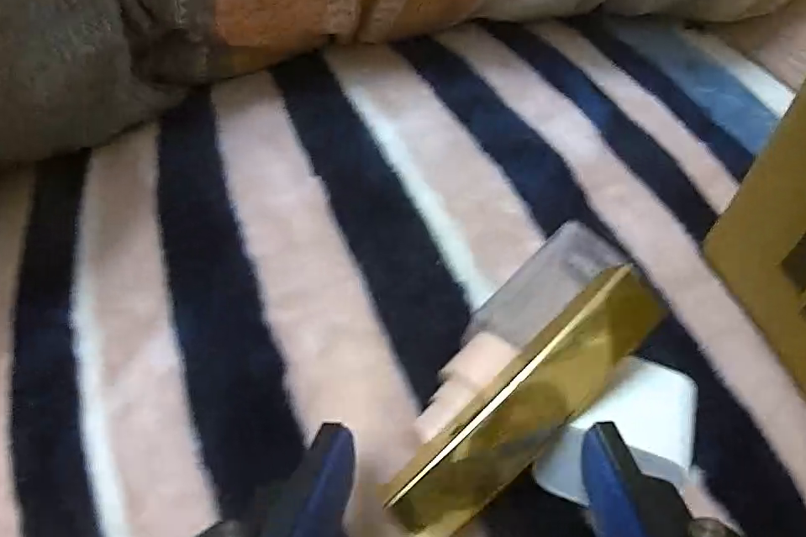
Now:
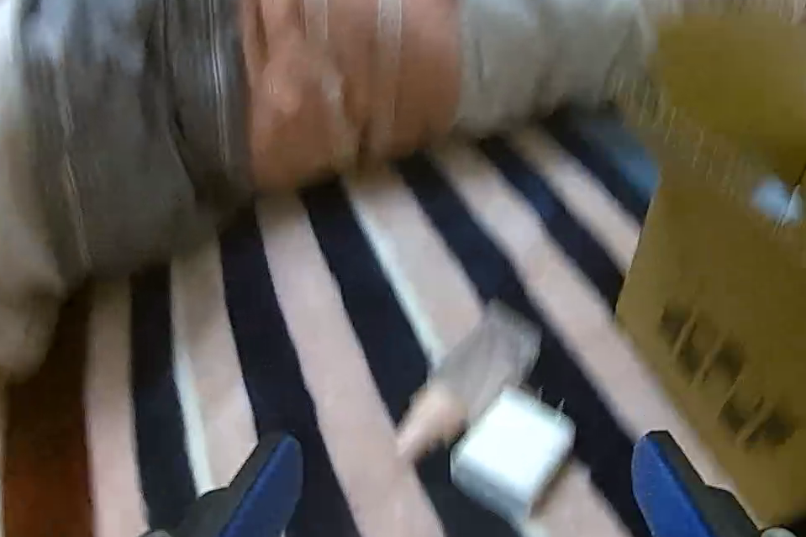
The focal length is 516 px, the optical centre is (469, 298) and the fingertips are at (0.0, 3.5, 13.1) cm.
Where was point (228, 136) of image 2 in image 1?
out of view
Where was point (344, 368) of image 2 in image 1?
[333, 299]
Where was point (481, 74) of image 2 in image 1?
out of view
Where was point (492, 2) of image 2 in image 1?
out of view
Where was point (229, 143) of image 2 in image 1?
out of view
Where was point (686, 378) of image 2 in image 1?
out of view
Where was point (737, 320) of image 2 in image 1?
out of view
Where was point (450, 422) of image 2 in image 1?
[498, 379]
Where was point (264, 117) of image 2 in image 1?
out of view
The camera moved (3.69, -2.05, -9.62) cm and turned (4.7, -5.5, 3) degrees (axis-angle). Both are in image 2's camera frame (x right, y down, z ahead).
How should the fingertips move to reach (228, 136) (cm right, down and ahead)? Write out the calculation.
In image 1: out of view, so can't triangulate
Estimated depth ≈ 27.9 cm
Right of the camera ≈ -14.7 cm
Down from the camera ≈ -9.9 cm
Offset = (right, down, depth) − fingertips = (-14.7, -9.9, 27.9) − (0.0, 3.5, 13.1) = (-14.7, -13.4, 14.8) cm
Between the fingers? no
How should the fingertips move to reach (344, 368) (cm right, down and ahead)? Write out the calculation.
In image 1: (333, 299)
Lens distortion: small
With the camera's turn undone = (333, 299) rotated by (-4.7, 5.5, -3) degrees = (386, 347)
Disparity in x = 386 − 344 = 42 px
Pixels from centre = 386 − 469 = -83 px
Depth = (focal length × move right − pixels from centre × move ahead) ÷ disparity = (516 × 3.69 − (-83) × (-9.62)) ÷ 42 = (1904.04 − 798.46) ÷ 42 = 1105.58 ÷ 42 = 26.3 cm
Right of the camera ≈ -6.5 cm
Down from the camera ≈ 3.7 cm
Offset = (right, down, depth) − fingertips = (-6.5, 3.7, 26.3) − (0.0, 3.5, 13.1) = (-6.5, 0.2, 13.2) cm
Between the fingers? no
